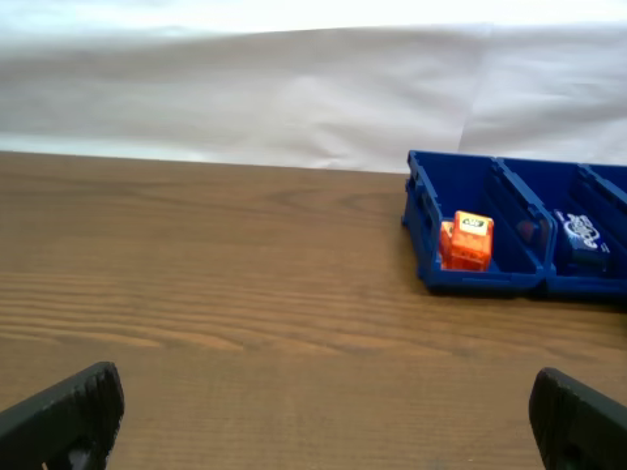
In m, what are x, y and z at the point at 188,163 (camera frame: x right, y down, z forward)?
(-0.182, -0.104, 0.619)

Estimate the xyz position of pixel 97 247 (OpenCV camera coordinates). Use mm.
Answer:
(-218, 13, 428)

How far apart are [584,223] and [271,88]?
1.324 ft

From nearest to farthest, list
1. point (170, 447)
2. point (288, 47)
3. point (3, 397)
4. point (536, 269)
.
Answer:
point (170, 447)
point (3, 397)
point (536, 269)
point (288, 47)

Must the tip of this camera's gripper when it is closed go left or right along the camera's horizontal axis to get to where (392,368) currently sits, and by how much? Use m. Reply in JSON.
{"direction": "right", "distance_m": 0.059}

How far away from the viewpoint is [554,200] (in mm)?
495

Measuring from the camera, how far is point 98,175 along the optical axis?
56.6 cm

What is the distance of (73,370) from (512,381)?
321 millimetres

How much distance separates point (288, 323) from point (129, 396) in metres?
0.129

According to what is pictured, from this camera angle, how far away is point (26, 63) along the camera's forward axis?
0.559 m

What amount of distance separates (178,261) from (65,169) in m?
0.288

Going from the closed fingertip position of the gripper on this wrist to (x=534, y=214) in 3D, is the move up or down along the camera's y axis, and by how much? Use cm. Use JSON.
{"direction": "up", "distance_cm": 5.4}

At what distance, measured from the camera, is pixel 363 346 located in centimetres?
33.7

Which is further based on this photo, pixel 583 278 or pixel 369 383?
pixel 583 278

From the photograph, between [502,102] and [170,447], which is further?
[502,102]

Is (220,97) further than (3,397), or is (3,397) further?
(220,97)

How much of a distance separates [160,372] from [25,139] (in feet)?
1.637

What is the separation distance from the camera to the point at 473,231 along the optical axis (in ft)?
1.299

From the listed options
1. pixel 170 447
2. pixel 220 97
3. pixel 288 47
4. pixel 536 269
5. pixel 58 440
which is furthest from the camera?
pixel 220 97

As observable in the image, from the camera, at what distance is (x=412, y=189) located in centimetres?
47.2

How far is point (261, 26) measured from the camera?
526mm

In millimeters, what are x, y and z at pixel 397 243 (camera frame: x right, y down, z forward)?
(93, 9, 470)

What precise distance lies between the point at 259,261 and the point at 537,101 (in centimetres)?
43.0

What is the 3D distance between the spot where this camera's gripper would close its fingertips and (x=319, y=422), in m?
0.201

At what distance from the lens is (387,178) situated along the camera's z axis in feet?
2.017

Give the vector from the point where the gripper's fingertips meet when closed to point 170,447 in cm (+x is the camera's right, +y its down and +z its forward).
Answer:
(-8.9, 9.4, 16.1)

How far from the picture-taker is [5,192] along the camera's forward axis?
512mm
